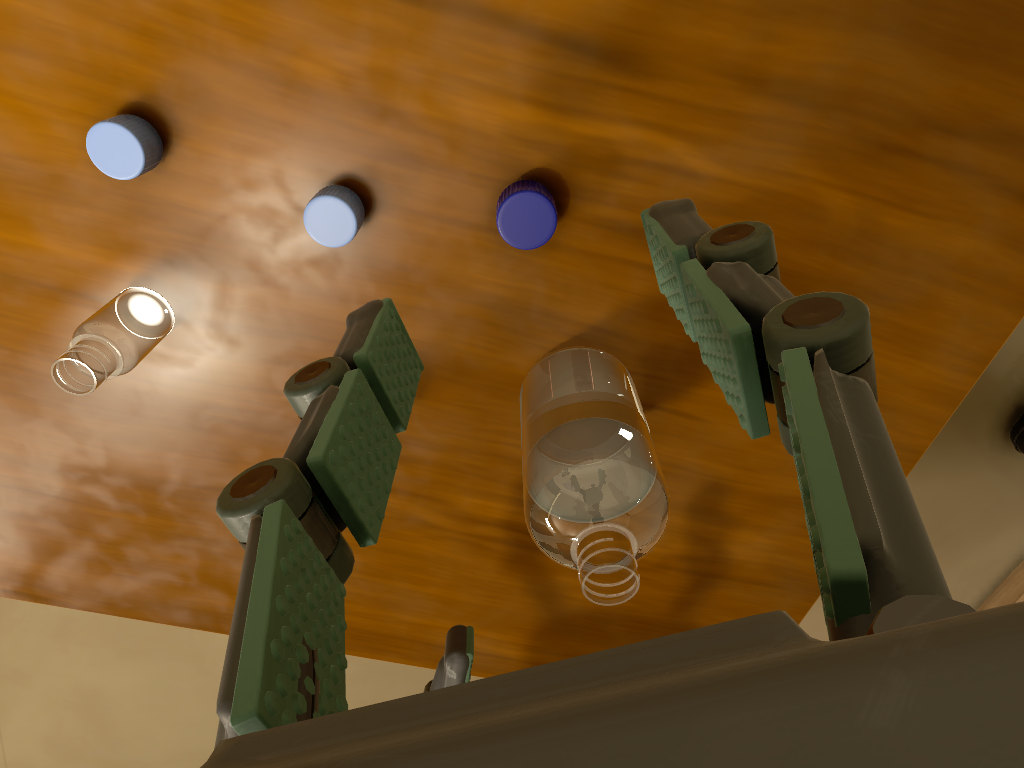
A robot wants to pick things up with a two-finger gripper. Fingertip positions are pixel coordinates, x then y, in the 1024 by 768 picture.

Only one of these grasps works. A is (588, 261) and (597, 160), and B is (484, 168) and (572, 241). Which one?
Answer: B

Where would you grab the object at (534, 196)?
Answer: [[472, 216], [578, 204]]

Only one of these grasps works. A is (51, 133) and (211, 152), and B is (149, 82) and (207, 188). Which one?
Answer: A

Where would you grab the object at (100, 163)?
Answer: [[98, 90], [163, 194]]

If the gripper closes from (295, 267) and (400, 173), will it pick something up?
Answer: Yes

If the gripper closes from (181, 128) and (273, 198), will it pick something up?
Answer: No

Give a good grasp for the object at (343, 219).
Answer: [[294, 180], [377, 244]]

